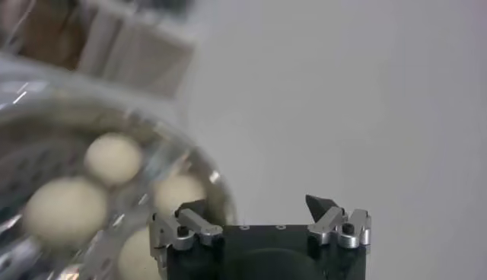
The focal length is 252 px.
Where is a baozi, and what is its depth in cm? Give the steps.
Position in the image: (112, 157)
Opposite edges: (92, 142), (135, 174)
Size in the image = √((135 - 92)² + (174 - 142)²) = 54 px
Physical size ≈ 7.6 cm
Depth = focal length × physical size / size in the image = 252 × 7.6 / 54 = 35.5 cm
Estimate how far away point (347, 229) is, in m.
0.153
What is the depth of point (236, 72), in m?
0.711
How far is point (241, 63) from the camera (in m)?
0.704
